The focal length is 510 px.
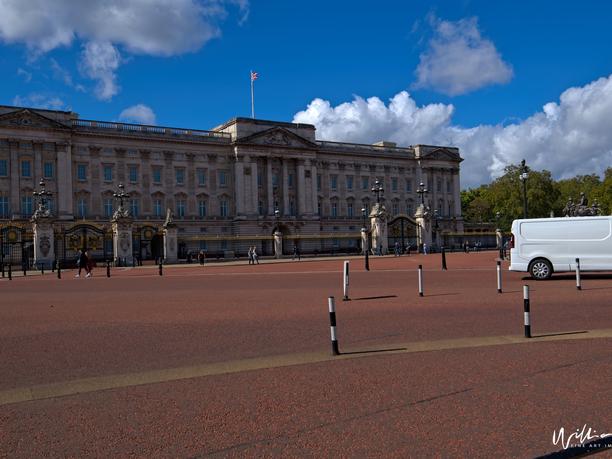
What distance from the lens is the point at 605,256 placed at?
17.2 metres

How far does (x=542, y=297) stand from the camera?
13230mm

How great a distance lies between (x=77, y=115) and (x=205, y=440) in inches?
2799

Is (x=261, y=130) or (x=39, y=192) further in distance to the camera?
(x=261, y=130)

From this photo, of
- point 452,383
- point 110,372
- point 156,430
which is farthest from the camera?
point 110,372

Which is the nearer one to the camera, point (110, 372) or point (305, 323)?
point (110, 372)

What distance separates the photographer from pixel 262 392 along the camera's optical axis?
5849 millimetres

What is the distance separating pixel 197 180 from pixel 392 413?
69.1 m

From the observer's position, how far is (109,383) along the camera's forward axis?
647 cm

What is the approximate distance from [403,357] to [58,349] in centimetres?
564

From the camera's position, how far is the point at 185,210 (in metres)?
70.6

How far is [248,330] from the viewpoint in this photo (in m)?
9.79

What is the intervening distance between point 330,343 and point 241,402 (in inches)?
117

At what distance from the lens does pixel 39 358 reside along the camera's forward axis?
26.1 feet

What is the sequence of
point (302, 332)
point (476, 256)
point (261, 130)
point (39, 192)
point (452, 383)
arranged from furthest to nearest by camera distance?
point (261, 130) > point (39, 192) > point (476, 256) > point (302, 332) > point (452, 383)

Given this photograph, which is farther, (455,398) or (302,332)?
(302,332)

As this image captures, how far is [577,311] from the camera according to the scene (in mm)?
10848

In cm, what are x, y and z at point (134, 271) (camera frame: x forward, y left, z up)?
(3603, 1193, -290)

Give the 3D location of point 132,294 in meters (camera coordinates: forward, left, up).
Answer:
(18.00, 6.01, -2.25)

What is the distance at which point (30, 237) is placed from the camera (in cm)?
4451

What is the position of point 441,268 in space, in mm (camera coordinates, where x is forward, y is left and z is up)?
(28504, -7559, -2191)

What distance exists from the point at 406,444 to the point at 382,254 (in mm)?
47734

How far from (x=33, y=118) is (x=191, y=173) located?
19.9 metres
